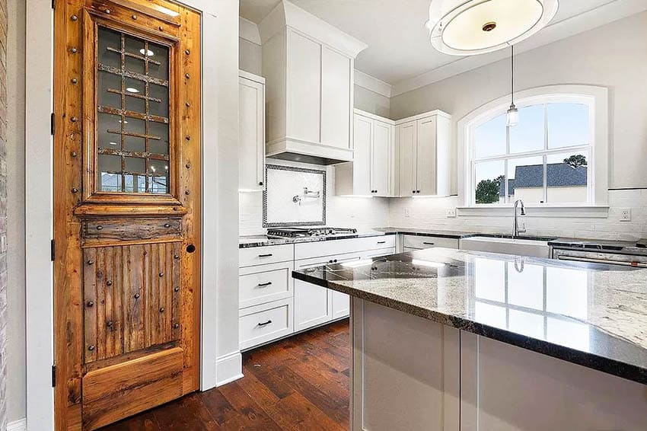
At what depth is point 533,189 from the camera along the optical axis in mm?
3639

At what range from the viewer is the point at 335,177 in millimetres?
4215

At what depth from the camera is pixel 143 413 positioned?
1.96 m

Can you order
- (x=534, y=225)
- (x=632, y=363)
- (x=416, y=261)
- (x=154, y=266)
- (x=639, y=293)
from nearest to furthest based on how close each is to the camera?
(x=632, y=363)
(x=639, y=293)
(x=416, y=261)
(x=154, y=266)
(x=534, y=225)

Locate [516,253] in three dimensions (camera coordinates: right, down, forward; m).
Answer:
(1.88, 0.37, 3.12)

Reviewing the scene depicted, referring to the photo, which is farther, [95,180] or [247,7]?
[247,7]

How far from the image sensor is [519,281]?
1.20 metres

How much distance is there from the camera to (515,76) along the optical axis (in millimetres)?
3699

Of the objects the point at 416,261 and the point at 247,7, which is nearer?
the point at 416,261

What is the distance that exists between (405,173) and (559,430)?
3.82 metres

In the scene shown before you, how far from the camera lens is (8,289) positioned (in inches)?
63.0

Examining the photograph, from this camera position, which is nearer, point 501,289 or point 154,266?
point 501,289

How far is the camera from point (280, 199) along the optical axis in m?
3.63

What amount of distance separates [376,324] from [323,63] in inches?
115

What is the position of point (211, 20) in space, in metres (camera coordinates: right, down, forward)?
(-0.77, -1.35, 2.22)

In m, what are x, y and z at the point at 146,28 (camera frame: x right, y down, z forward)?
(-1.09, -1.15, 1.97)

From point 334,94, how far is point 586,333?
3251 mm

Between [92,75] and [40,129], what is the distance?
41 centimetres

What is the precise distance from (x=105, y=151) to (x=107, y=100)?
302mm

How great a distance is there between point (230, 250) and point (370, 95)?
338 centimetres

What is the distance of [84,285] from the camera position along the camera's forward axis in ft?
5.87

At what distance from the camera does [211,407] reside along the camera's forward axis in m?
2.00

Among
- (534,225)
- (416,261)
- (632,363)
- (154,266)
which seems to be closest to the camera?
(632,363)
